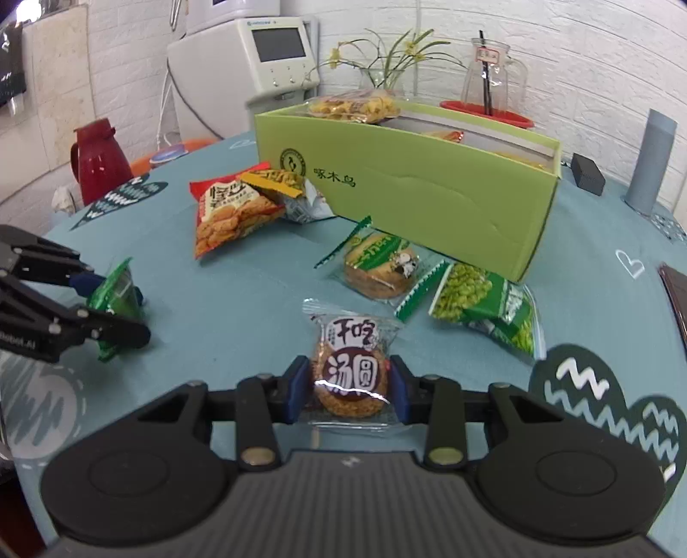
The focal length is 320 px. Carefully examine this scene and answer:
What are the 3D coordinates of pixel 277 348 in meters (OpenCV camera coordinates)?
(-0.045, 0.036, 0.182)

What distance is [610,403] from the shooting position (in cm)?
14.1

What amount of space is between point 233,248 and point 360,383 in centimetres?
18.7

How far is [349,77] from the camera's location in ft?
2.35

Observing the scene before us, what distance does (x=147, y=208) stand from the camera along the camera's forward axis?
32.9cm

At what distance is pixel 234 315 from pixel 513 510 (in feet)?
0.64

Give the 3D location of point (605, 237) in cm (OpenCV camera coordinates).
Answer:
(29.6, -5.8, 29.0)

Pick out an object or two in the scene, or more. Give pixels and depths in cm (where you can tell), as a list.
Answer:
- red jug (99, 163): 44.6 cm
- flower vase (381, 72): 56.1 cm
- round brown cake (350, 368): 12.2 cm
- green packet (115, 292): 15.7 cm
- glass jug (490, 81)
- grey cylinder (652, 158)

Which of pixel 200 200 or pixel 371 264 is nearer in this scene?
pixel 371 264

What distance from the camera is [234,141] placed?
0.53 meters

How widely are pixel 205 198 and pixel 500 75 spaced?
558mm

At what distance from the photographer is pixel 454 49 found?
1.772 feet

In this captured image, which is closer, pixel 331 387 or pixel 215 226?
pixel 331 387

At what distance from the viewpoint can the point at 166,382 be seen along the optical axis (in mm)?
160

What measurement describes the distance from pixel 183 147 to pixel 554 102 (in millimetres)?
928

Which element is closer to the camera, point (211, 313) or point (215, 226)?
point (211, 313)

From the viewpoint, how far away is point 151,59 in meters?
0.70

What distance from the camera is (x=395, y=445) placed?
0.13 metres
